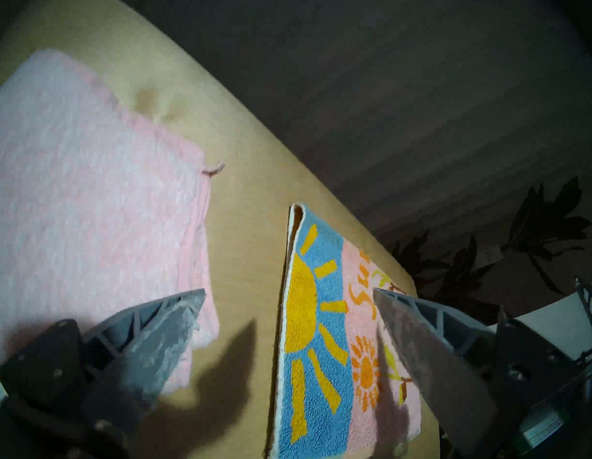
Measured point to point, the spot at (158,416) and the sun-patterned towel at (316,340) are 0.156 m apart.
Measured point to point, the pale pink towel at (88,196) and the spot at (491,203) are 1.464 m apart.
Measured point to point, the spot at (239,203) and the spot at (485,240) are 1.236 m apart.
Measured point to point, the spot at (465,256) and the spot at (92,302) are 1.262 m apart.
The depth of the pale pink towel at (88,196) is 0.128 m.
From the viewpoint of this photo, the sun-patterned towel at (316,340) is 0.236 m away.
